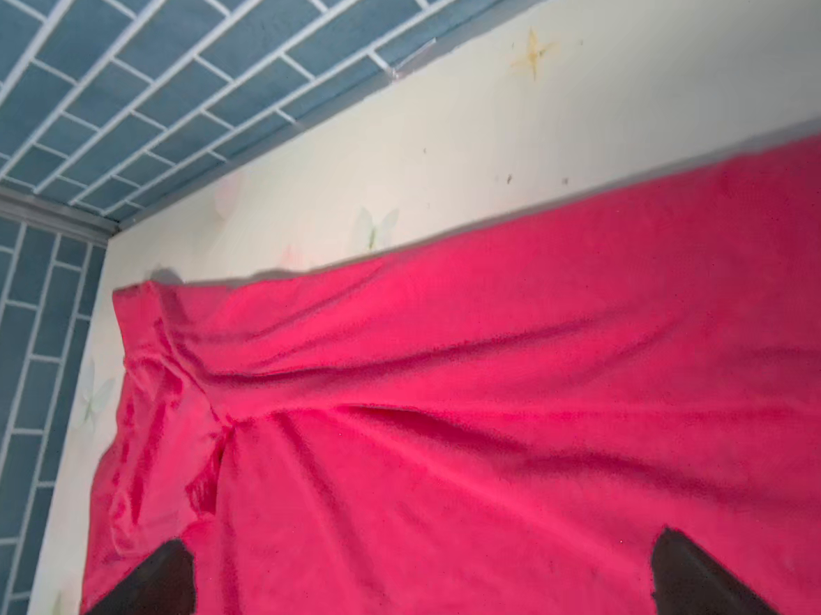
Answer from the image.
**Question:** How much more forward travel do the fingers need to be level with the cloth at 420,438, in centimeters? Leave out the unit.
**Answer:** 13.8

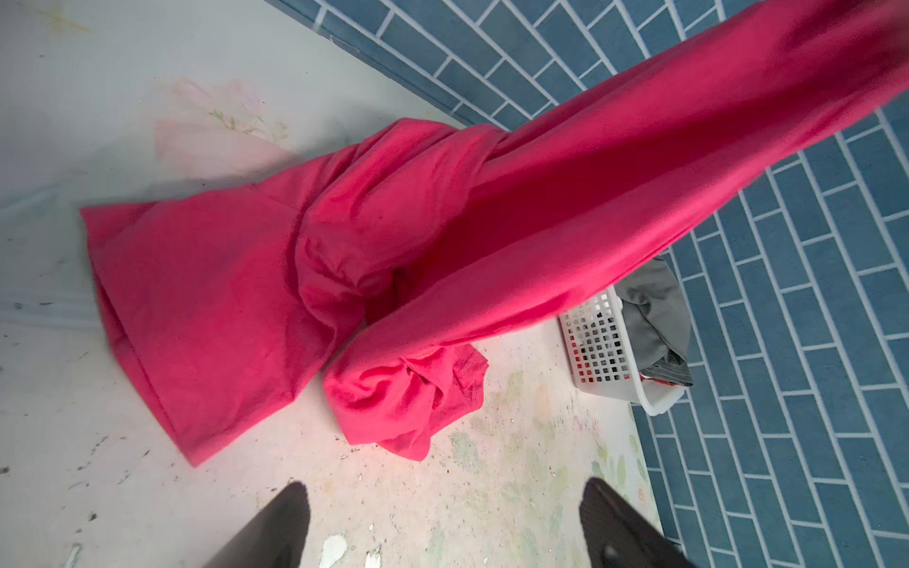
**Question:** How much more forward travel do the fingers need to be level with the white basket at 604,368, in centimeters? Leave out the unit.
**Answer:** 31.7

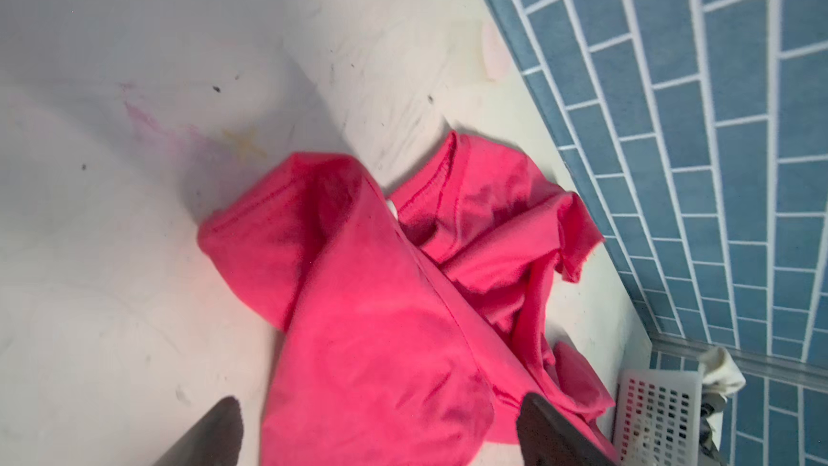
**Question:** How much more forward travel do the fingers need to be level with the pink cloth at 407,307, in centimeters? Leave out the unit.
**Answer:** 9.5

